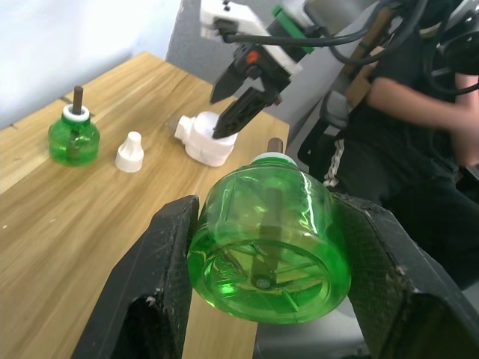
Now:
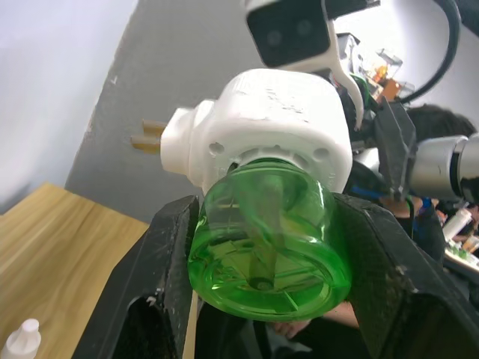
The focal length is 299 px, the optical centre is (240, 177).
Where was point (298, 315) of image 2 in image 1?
on the gripper
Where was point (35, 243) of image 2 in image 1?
[137, 94]
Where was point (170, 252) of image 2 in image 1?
on the gripper
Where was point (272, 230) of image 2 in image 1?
moved
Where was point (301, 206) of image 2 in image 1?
on the gripper
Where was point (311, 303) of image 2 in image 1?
on the gripper
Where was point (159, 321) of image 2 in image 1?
on the gripper
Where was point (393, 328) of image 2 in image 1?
on the gripper
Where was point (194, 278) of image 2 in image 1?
on the gripper
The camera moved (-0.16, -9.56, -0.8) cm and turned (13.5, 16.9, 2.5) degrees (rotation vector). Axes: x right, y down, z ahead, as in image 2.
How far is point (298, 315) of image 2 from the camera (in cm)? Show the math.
Same point in image 1: it moves with the camera, so can't triangulate
Depth: about 8.4 cm
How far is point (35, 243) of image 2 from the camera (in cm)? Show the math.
Same point in image 1: (137, 94)
Lens distortion: small
Corrected for the turn = (137, 94) rotated by (-13.5, -16.9, -2.5) degrees = (27, 167)
Shift in y = 167 - 243 = -76 px
Pixels from centre = 167 - 177 = -10 px
Depth = (focal length * move down - pixels from centre * move ahead) / shift = (299 * (-9.56) - (-10) * (-0.8)) / (-76) = (-2858.44 - 8) / (-76) = -2866.44 / (-76) = 37.7 cm
